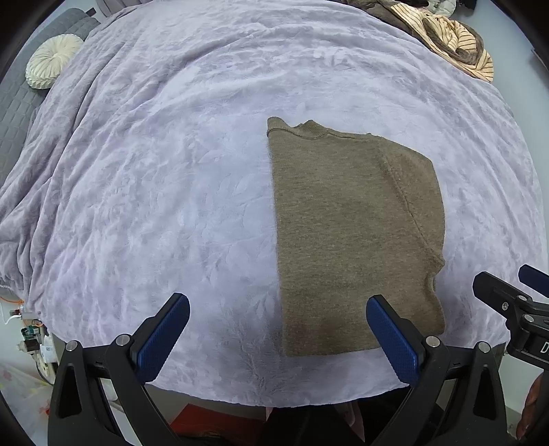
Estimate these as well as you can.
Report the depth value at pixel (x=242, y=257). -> 26.1 centimetres
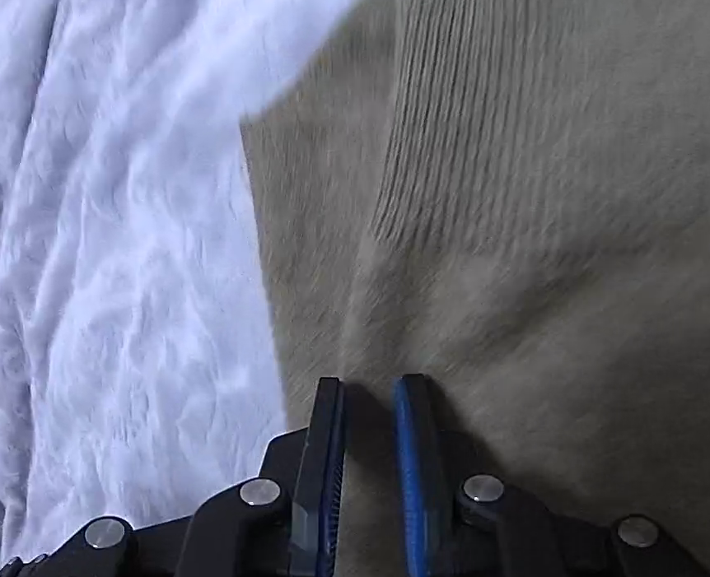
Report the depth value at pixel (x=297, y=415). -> 14.4 centimetres
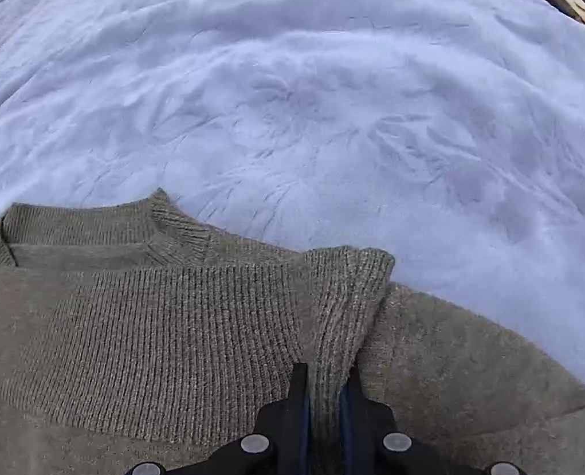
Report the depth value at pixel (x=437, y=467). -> 5.9 centimetres
